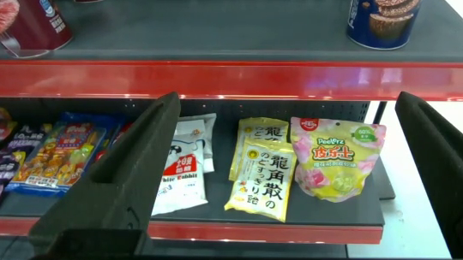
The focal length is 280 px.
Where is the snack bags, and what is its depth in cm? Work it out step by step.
Position in the image: (266, 171)
Edge pixels: (239, 172), (290, 183)
Size in the image = sqrt((290 - 239)^2 + (183 - 172)^2) = 52 px
Physical size ≈ 12.3 cm
Distance from the camera = focal length * physical size / size in the image = 280 * 12.3 / 52 = 66.2 cm
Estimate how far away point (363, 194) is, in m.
0.691
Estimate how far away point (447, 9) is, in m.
0.344
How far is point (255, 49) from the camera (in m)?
0.294
